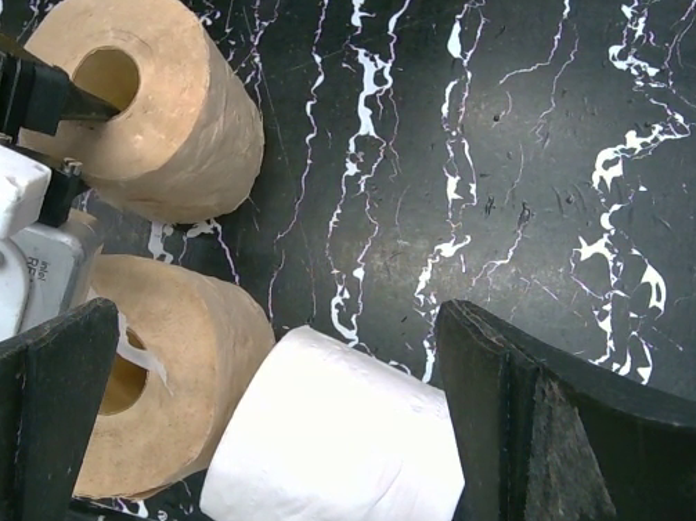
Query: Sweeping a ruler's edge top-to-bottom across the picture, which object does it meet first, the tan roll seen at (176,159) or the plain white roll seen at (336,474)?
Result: the tan roll
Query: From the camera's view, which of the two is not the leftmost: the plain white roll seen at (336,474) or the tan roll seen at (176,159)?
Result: the plain white roll
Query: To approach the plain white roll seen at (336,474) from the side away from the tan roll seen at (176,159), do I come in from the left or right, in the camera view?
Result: right
